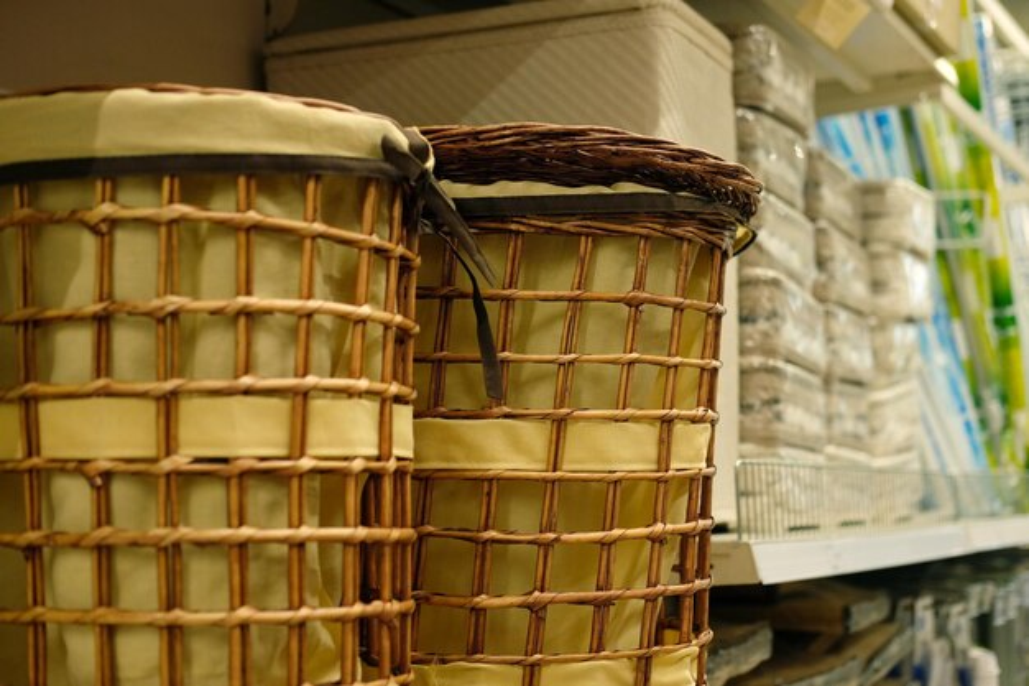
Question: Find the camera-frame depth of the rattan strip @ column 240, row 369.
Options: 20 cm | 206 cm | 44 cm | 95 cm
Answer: 206 cm

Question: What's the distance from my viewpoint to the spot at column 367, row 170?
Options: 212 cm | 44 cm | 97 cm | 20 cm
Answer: 212 cm

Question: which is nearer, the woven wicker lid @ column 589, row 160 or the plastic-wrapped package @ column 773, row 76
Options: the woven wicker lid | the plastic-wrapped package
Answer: the woven wicker lid

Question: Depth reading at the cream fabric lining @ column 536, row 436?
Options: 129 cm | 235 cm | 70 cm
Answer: 235 cm

